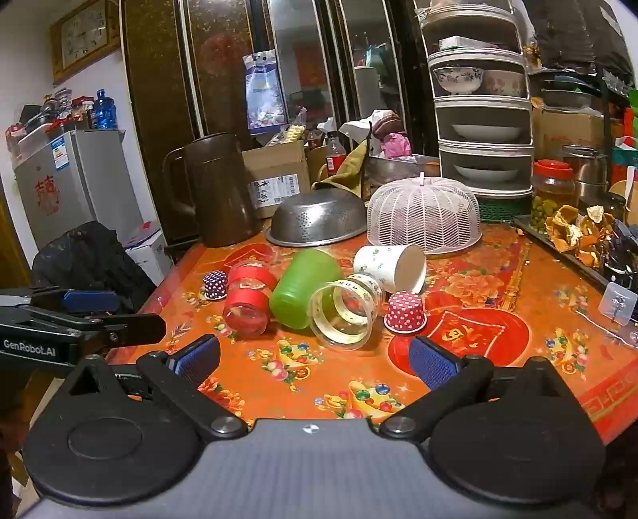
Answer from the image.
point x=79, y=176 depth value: 1.057 m
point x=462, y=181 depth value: 0.607 m
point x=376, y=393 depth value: 0.255 m
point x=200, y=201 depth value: 0.654 m
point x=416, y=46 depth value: 1.013 m
